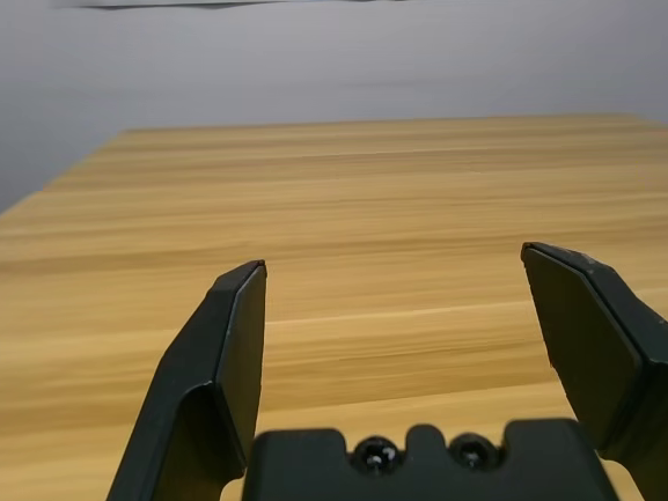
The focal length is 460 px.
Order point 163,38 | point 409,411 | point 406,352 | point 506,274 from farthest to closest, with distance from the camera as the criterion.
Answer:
point 163,38
point 506,274
point 406,352
point 409,411

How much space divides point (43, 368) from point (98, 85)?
0.66 m

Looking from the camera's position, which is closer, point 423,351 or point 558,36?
point 423,351

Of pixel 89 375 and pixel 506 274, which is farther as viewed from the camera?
pixel 506 274

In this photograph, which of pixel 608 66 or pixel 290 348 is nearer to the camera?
pixel 290 348

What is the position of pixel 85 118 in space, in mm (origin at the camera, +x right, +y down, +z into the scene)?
(-428, -228, 787)

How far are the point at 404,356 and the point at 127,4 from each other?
2.392ft

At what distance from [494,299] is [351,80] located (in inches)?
23.45

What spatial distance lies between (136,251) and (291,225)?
12.9 cm

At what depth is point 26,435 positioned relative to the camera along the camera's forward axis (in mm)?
209

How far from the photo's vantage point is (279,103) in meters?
0.80

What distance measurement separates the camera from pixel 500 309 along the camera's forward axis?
0.29 meters

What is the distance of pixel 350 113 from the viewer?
0.82 m

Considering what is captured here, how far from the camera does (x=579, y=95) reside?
0.85 m

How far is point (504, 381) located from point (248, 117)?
69.2cm

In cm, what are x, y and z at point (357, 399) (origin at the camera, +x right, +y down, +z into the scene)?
(1.1, 7.3, 22.5)

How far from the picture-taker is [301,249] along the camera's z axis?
1.207 ft

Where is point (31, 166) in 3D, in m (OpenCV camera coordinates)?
(-0.541, -0.152, 0.819)

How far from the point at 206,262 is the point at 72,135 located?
611 millimetres

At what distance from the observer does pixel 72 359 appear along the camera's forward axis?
0.836 ft

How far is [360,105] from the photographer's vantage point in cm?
81.6

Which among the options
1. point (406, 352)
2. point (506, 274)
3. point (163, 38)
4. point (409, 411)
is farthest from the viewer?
point (163, 38)

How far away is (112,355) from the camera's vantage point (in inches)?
10.12
